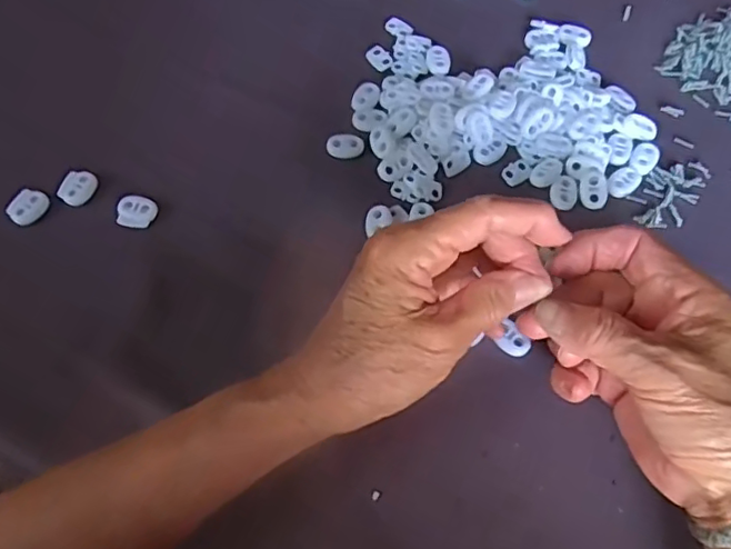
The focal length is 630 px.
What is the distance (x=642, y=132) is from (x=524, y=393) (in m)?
0.186

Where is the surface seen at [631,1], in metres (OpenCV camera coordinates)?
(0.188, -0.192, 0.442)

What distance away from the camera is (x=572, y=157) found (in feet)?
1.237

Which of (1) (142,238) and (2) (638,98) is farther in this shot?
(2) (638,98)

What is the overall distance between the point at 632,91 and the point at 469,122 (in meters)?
0.118

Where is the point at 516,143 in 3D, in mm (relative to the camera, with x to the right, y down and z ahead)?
(92, -80, 384)

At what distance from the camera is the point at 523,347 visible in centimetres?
33.1

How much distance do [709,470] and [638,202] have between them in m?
0.176

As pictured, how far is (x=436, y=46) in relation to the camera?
419 millimetres

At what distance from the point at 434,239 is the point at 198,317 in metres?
0.158

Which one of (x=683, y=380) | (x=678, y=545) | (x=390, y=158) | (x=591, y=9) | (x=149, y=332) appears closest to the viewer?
(x=683, y=380)

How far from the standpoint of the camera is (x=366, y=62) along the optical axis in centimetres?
41.6

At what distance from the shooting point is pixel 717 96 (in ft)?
1.333

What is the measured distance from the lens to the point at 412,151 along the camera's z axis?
1.242ft

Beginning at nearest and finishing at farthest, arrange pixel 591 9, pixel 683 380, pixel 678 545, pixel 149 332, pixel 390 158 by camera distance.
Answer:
pixel 683 380
pixel 678 545
pixel 149 332
pixel 390 158
pixel 591 9

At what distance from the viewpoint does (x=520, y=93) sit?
390 mm

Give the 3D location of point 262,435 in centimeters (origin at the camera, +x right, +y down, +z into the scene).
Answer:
(-4.2, 6.6, 25.7)

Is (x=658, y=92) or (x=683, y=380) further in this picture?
(x=658, y=92)

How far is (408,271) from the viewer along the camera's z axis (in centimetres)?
25.7

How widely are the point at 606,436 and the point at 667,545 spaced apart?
0.054 metres

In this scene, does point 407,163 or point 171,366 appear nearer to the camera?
point 171,366

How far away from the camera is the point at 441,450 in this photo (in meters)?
0.307

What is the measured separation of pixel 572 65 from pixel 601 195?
10.1cm
